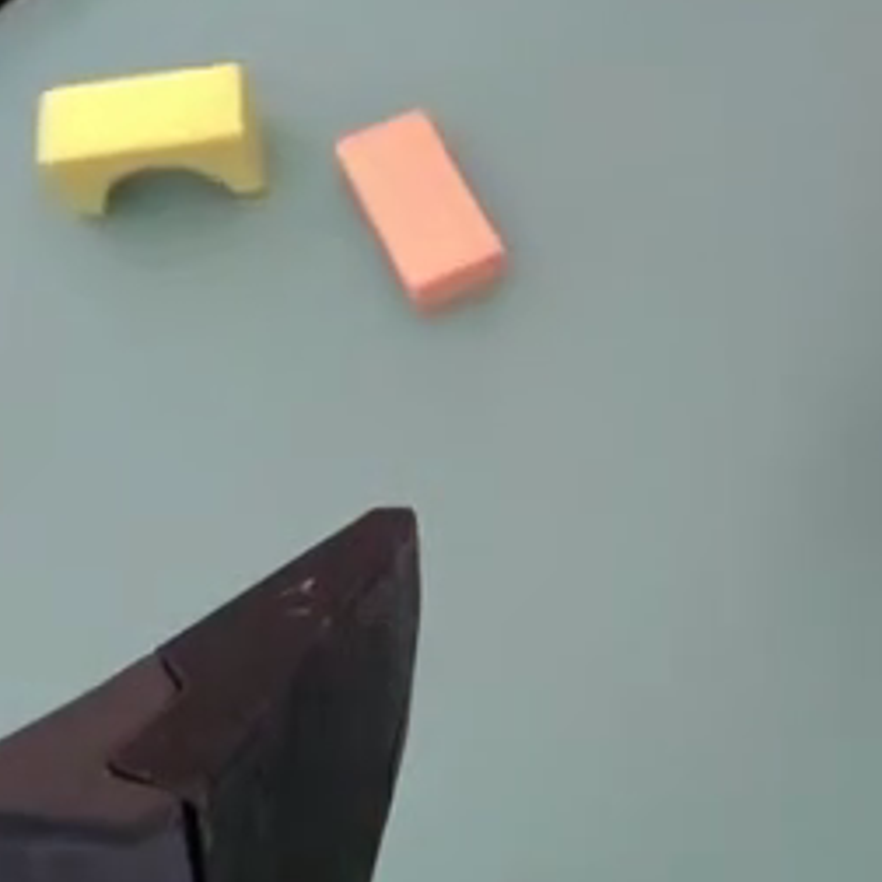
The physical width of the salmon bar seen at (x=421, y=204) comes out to 3.1 centimetres.
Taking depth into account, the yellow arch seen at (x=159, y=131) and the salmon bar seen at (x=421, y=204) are 8.0 centimetres apart.
